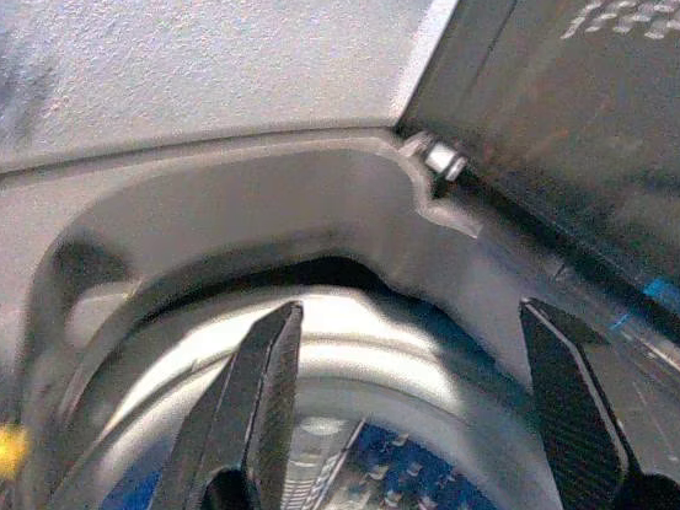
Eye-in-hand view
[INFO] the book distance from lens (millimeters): Book not visible.
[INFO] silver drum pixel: (370, 364)
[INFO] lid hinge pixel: (439, 162)
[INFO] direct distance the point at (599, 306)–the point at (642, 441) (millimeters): 204
